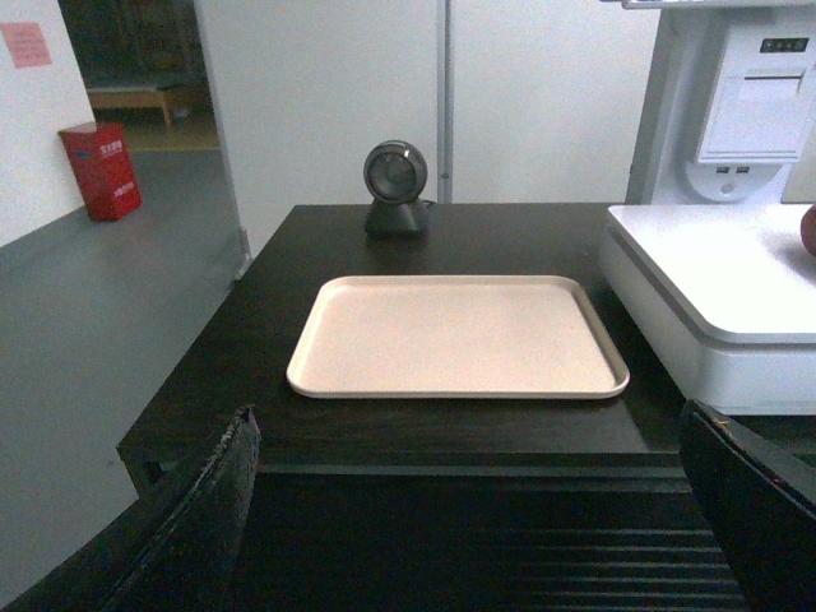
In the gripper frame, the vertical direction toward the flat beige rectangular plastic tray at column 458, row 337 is down.
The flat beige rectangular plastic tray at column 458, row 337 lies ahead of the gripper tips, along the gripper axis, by 0.365 metres.
